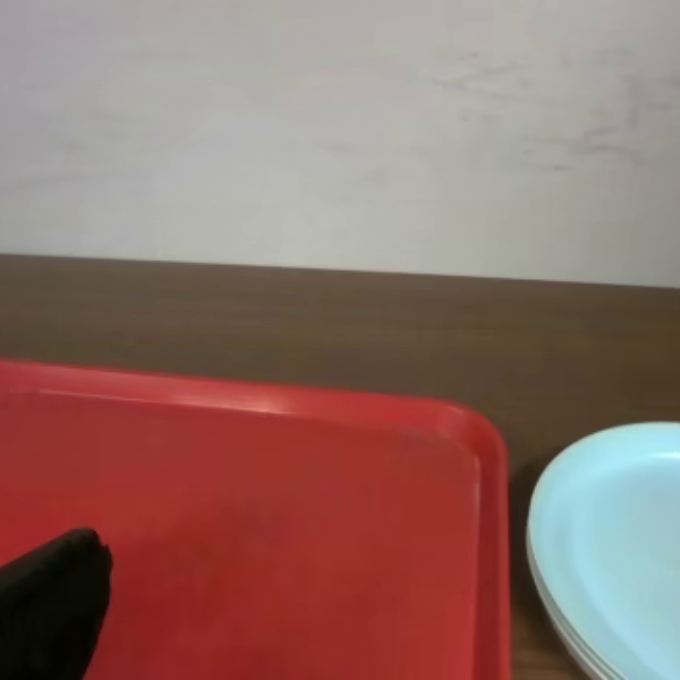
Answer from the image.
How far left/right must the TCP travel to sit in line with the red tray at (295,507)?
left 6 cm

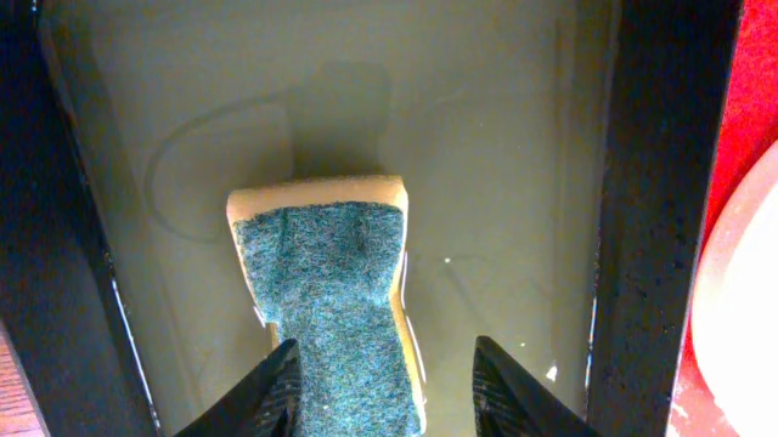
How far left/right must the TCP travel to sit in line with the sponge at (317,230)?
left 2 cm

